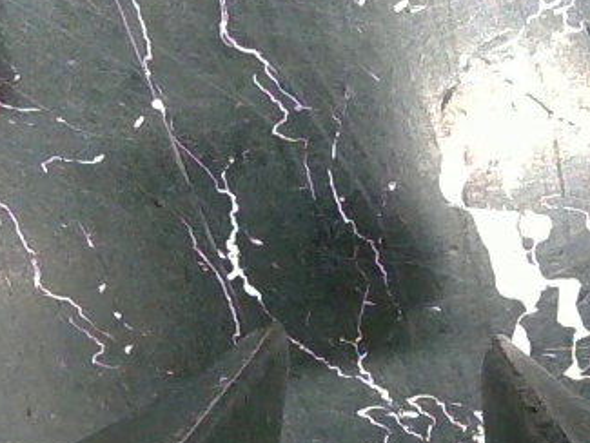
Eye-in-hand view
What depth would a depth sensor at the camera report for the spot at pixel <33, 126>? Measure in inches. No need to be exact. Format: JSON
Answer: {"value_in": 6}
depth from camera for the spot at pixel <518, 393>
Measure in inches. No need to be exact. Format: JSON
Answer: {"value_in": 4}
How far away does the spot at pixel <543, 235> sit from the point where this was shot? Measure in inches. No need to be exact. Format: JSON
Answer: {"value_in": 6}
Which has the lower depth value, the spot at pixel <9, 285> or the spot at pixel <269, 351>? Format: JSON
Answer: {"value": "spot at pixel <269, 351>"}
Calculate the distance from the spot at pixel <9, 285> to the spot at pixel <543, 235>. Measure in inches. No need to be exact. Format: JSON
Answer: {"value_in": 5}
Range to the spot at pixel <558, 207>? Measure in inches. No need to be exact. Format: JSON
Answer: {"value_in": 6}
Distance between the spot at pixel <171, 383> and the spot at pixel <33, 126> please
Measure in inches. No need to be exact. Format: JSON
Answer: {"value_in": 3}
